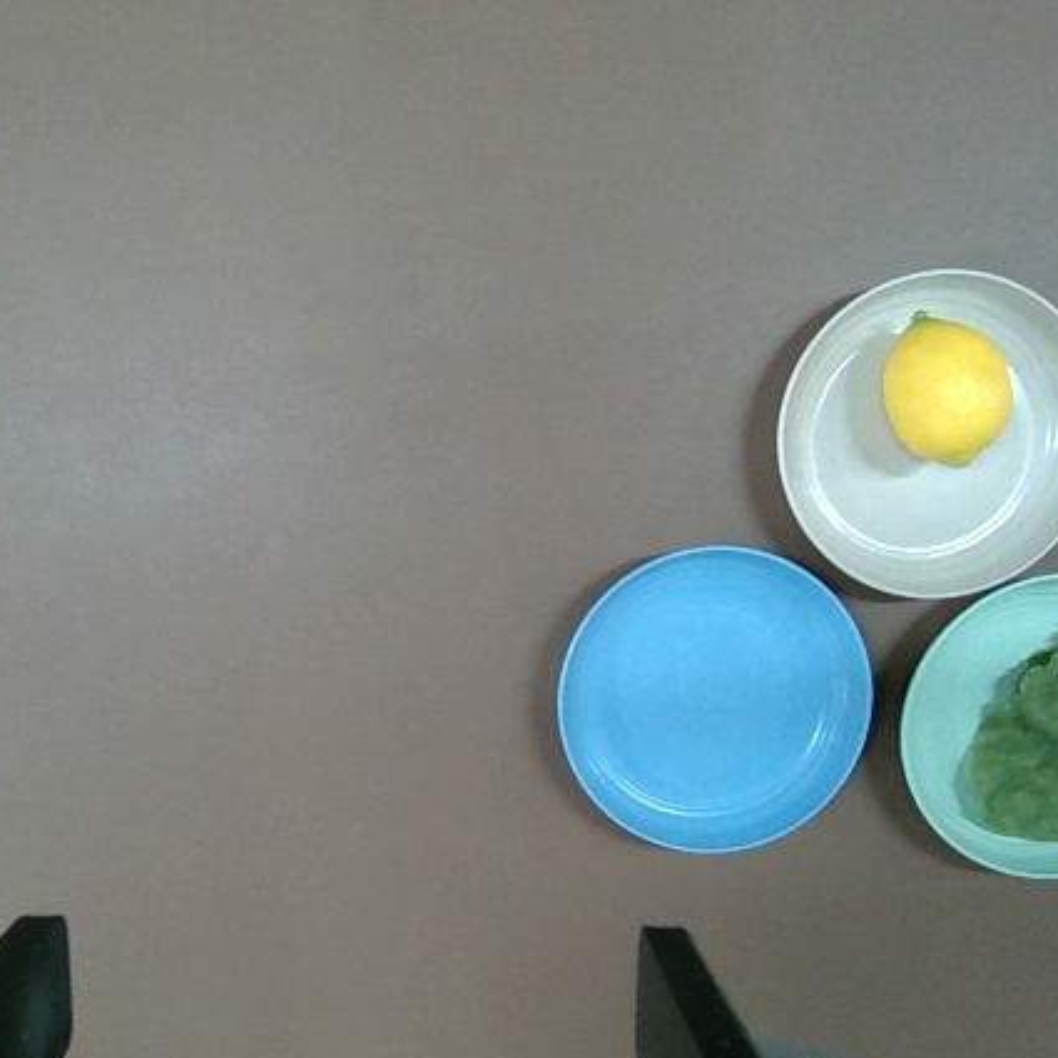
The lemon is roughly 0.07 m across.
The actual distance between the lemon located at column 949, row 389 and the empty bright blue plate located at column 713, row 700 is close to 0.23 m.
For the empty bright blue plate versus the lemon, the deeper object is the empty bright blue plate.
